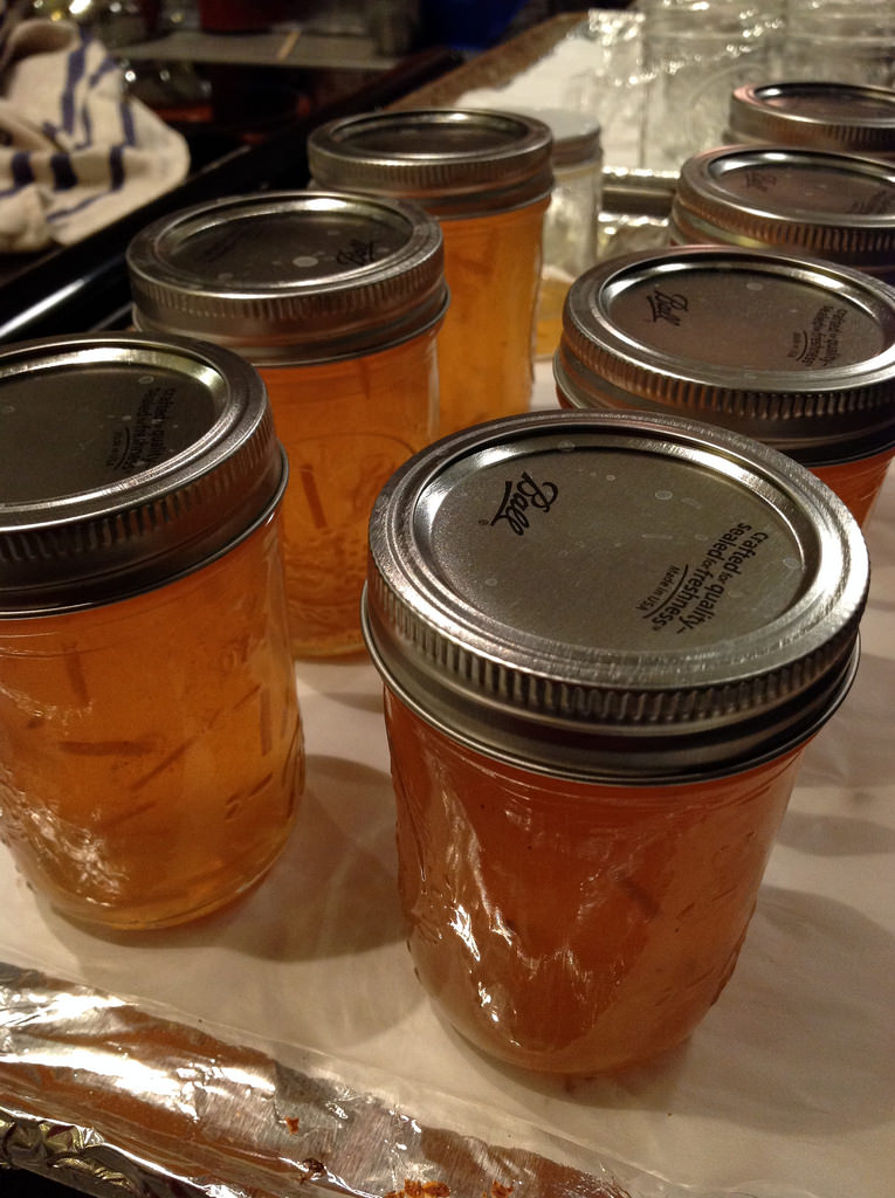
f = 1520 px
Q: Before the grasp: does the silver metal lid located at (614,593) fit within a 19cm grip aperture?
A: yes
Q: How far away from the viewer does the glass jar base located at (158,908) sit in cm? Round it.
A: 30
